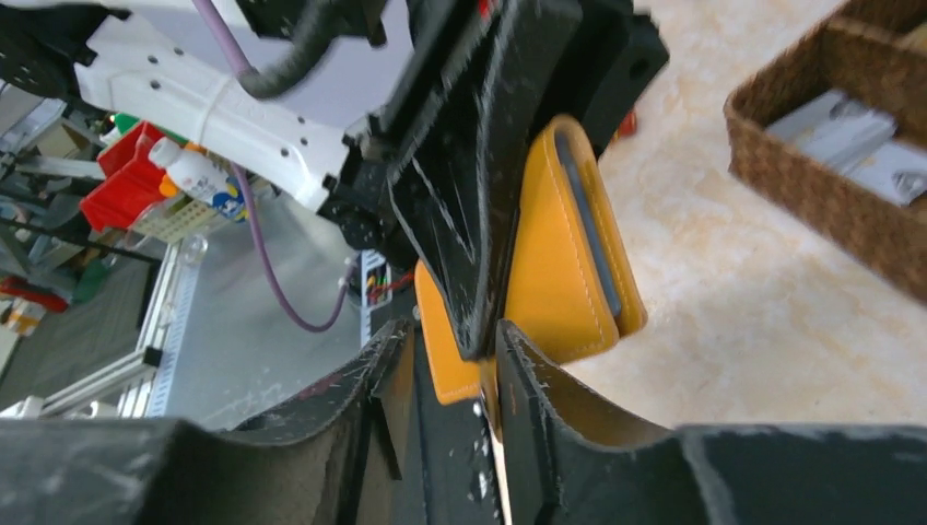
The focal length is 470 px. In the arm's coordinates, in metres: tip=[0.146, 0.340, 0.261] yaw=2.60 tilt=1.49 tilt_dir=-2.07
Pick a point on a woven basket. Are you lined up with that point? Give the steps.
Woven basket: pixel (851, 57)
Spot straight below the gripper: (626, 473)
Offset right in the image: about 0.222 m
Offset up in the image: about 0.243 m
Image right, in the arm's axes = (cos(yaw), sin(yaw)) = (cos(2.60), sin(2.60)) = (-0.857, 0.516)
Image up, in the arm's axes = (-sin(yaw), cos(yaw)) = (-0.516, -0.857)
Move = offset right * image right + offset up * image up = 0.222 * (-0.857, 0.516) + 0.243 * (-0.516, -0.857) = (-0.316, -0.094) m
Target = tip + move = (0.146, 0.340) + (-0.316, -0.094) = (-0.170, 0.246) m
Distance to move = sqrt((-0.316)^2 + (-0.094)^2) = 0.330 m
Lined up (within 0.02 m)? 0.330 >= 0.02, so no
